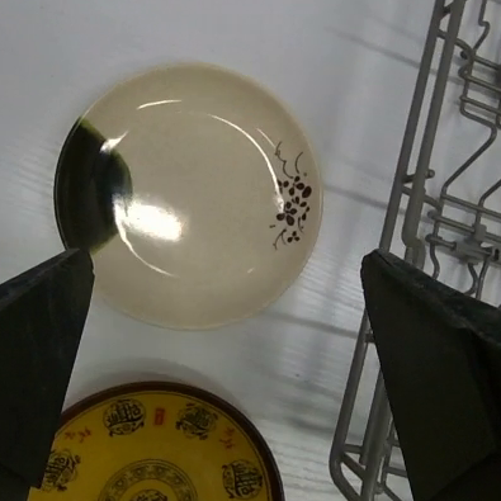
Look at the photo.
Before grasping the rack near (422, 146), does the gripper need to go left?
no
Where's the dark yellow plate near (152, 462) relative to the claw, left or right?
left
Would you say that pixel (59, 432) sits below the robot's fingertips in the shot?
yes
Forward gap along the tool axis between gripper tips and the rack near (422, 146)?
8.8 centimeters
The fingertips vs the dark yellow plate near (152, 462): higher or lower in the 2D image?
higher
